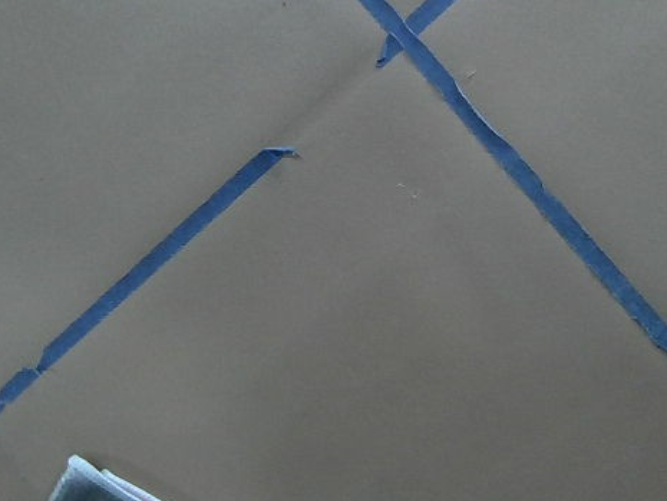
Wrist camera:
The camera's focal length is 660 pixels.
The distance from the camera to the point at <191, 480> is 0.37 m.
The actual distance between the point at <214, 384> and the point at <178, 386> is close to 0.02 m.
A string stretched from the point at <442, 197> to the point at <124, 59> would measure 0.18 m.
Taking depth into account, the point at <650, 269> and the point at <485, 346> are 0.09 m apart.
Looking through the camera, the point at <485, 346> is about 0.33 m away.
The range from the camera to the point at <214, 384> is 0.36 m.
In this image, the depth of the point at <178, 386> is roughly 0.36 m.
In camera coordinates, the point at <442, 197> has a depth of 0.33 m.
